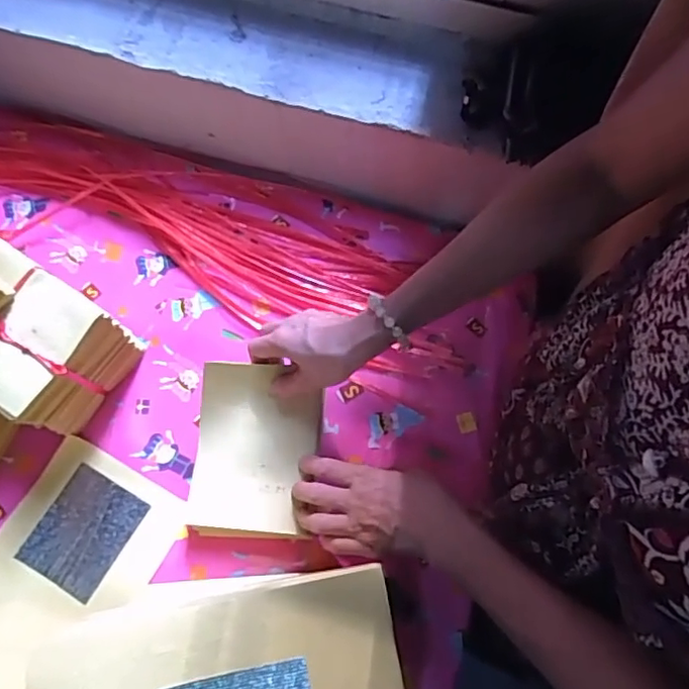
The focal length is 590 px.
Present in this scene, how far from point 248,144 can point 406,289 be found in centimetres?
32.0

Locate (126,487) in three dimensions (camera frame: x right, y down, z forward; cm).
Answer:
(-22.0, 14.4, 59.3)

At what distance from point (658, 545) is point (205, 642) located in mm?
272

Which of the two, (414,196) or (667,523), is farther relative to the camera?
(414,196)

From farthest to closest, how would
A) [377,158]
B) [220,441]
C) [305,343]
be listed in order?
1. [377,158]
2. [220,441]
3. [305,343]

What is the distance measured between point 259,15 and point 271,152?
0.138 m

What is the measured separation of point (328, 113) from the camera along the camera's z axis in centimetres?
58.8

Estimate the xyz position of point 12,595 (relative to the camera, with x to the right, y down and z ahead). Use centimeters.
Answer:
(-31.5, 23.8, 55.7)

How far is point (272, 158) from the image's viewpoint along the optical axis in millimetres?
686

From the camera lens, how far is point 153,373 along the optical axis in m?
0.638

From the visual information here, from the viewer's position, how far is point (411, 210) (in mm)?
689

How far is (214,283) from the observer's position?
664mm

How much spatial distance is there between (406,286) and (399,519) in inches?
7.44

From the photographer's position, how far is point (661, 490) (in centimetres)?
27.1

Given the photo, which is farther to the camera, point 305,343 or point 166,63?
point 166,63

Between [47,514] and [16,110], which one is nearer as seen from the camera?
[47,514]

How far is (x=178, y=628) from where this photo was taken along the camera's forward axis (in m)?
0.375

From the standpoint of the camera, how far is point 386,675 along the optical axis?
36.5cm

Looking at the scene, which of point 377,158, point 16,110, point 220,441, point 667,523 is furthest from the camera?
point 16,110

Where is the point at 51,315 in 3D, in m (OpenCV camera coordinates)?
(-0.261, -0.026, 0.523)

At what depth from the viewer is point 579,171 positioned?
404 mm

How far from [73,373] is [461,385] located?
1.262ft

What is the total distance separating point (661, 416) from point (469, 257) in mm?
215
